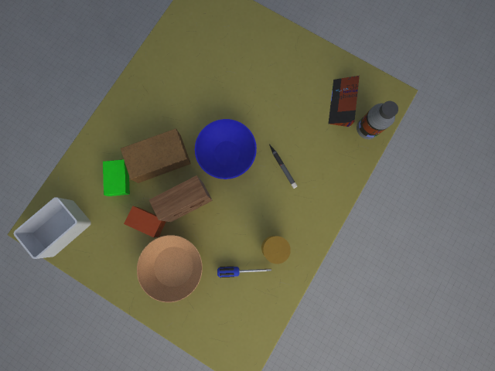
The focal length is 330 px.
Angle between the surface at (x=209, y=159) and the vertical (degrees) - 53 deg
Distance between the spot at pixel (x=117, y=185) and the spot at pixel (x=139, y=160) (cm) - 7.2 cm
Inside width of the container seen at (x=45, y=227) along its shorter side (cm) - 6.2 cm
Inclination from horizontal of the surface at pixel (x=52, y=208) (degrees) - 90 deg
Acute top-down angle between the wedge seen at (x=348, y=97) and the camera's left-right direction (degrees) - 81 deg
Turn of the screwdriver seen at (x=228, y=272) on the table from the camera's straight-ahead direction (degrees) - 88 deg
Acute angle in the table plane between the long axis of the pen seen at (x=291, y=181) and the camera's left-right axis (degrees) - 60 deg
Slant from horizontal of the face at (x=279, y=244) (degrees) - 0 deg
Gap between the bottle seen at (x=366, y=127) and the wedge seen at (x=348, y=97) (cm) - 1.5 cm
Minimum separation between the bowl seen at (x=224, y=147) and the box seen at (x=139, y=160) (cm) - 1.7 cm
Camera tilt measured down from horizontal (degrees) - 81 deg
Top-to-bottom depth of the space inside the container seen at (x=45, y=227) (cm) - 5.3 cm
